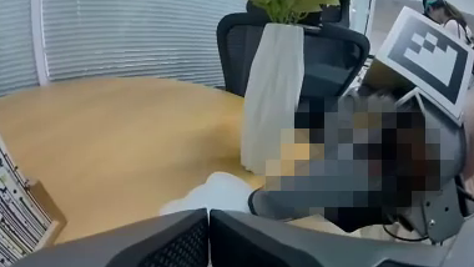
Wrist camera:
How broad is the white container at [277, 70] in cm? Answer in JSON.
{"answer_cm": 6.5}
